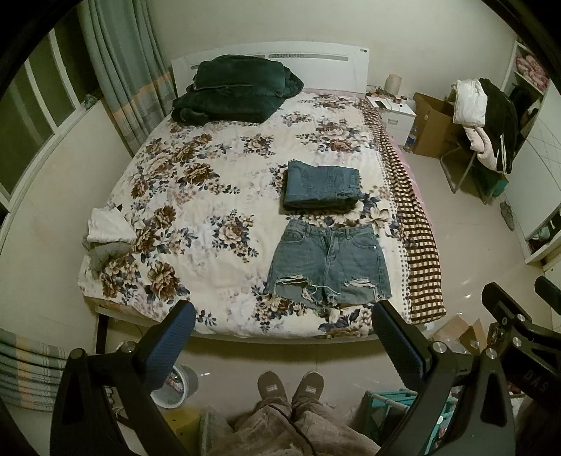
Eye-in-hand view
<question>farther from camera: the floral bed at column 210, row 217 or the dark green folded blanket at column 235, row 91?</question>
<answer>the dark green folded blanket</answer>
<question>Find the real distance, not the image one, between the point at column 181, row 91 and the point at column 389, row 161. I need it in inches.</question>
<answer>around 75.8 inches</answer>
<question>Please tell me the depth of the checked cloth at column 414, row 224 as seen from the camera. I need it in inches.</question>
<answer>around 30.9 inches</answer>
<question>Is the point at column 313, row 178 or the point at column 375, row 121 the nearer one?</question>
<answer>the point at column 313, row 178</answer>
<question>Which has the larger depth value, the point at column 181, row 91 or the point at column 389, row 161?</question>
<answer>the point at column 181, row 91</answer>
<question>What's nearer the camera in this picture, the point at column 408, row 123 or the point at column 373, row 196?</question>
<answer>the point at column 373, row 196</answer>
<question>For this image, determine the depth of the point at column 309, row 371. I need it in inches.</question>
<answer>around 36.4 inches</answer>
